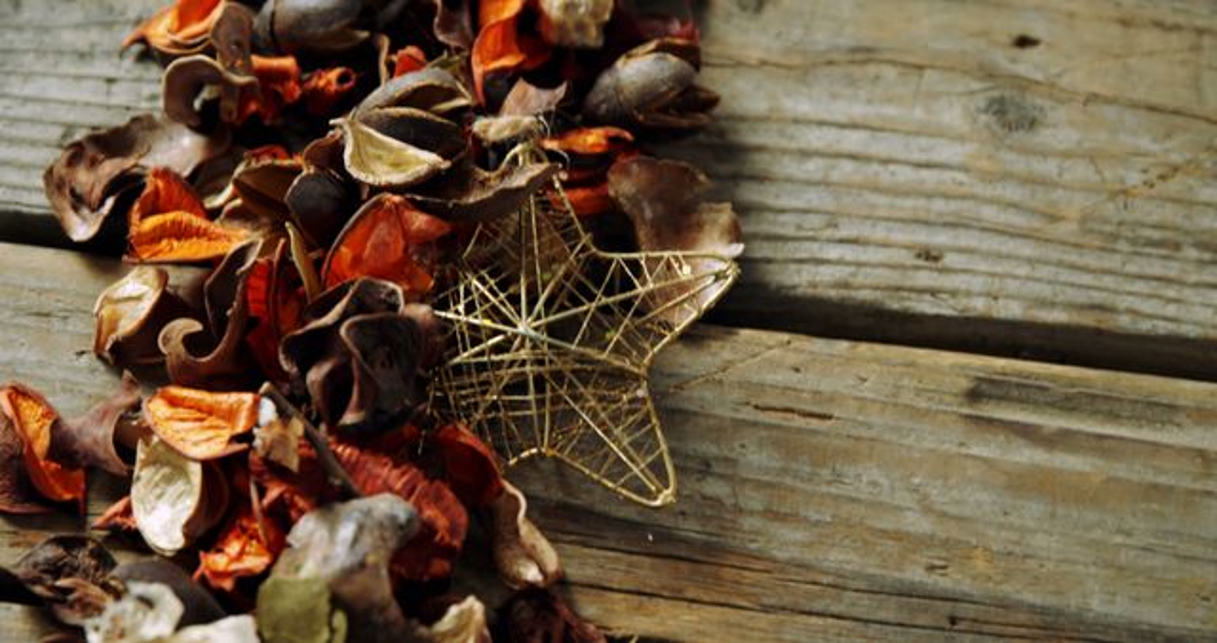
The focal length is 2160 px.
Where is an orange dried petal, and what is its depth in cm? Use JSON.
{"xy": [385, 244], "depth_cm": 49.1}
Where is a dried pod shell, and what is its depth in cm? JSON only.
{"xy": [118, 168], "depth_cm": 53.4}
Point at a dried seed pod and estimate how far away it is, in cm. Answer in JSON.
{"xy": [482, 191], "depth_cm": 49.6}
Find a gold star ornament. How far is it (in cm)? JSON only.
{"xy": [569, 343], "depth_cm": 52.8}
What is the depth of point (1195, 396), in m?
0.548
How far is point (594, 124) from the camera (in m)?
0.539
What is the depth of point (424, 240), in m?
0.501
